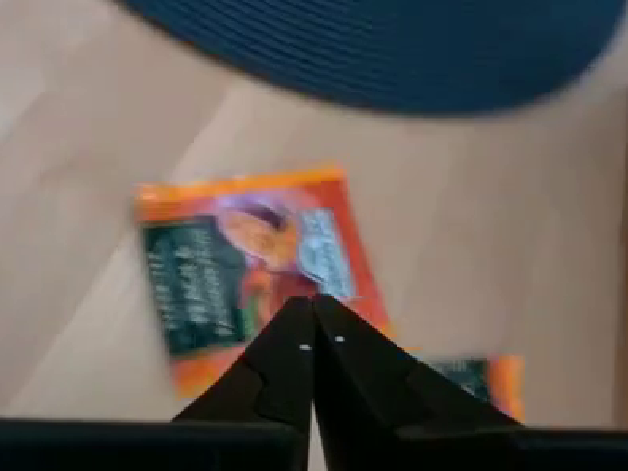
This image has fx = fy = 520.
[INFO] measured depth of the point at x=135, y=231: 0.154 m.
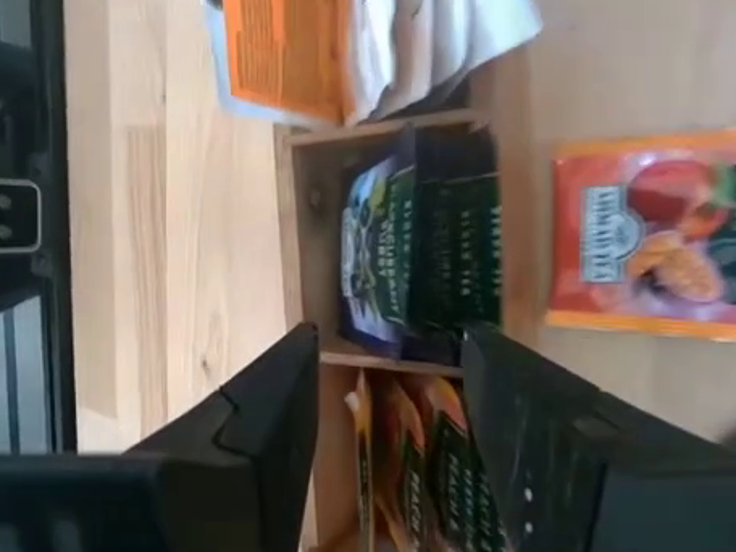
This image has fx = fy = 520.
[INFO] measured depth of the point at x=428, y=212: 0.156 m.
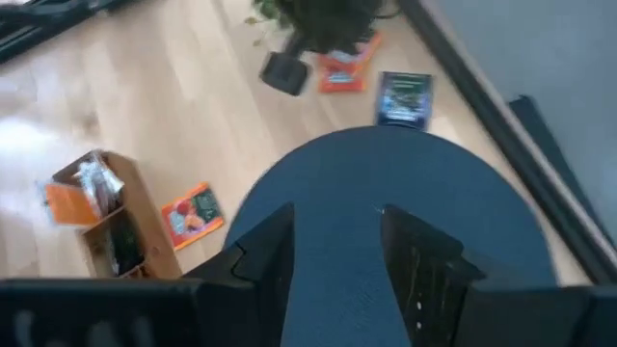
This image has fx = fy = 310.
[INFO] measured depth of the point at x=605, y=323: 0.034 m.
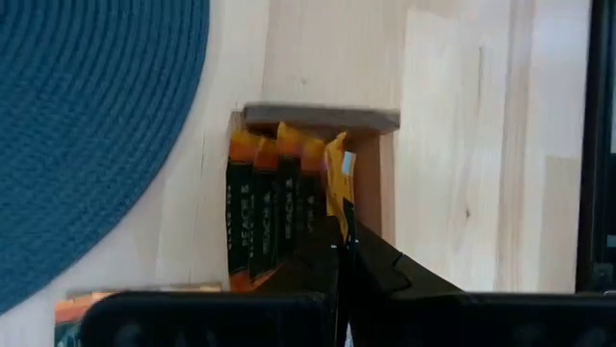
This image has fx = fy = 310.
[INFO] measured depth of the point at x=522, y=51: 0.248 m.
